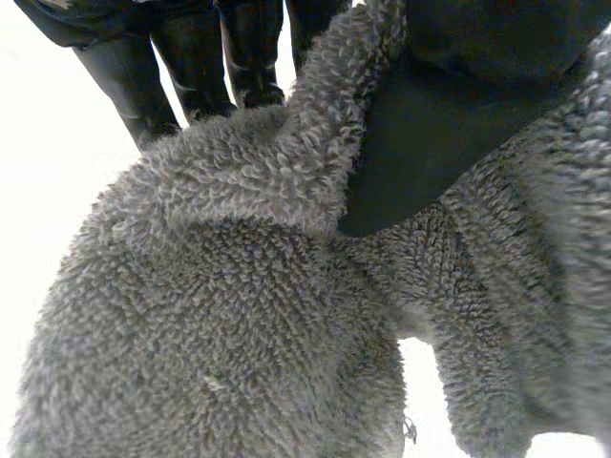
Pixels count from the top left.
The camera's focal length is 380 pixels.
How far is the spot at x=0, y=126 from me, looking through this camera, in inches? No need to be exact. It's about 21 inches away.
